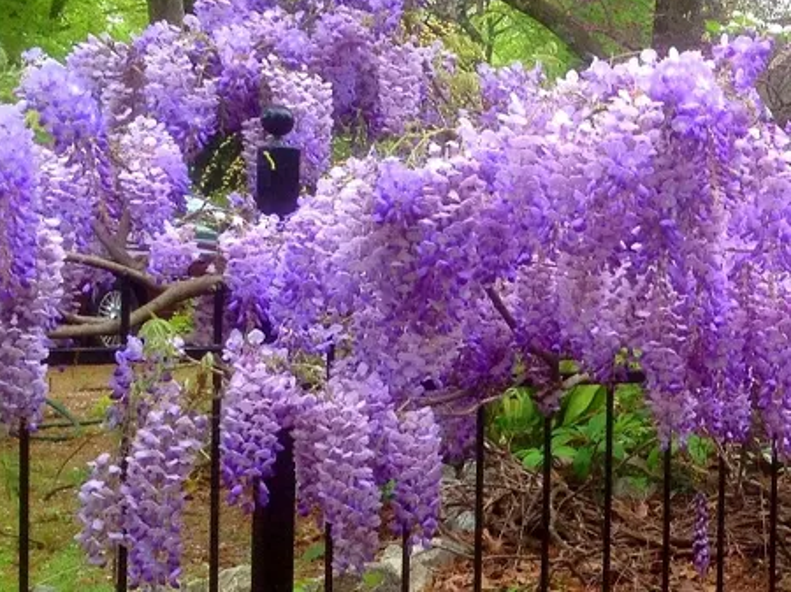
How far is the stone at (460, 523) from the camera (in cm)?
447.3
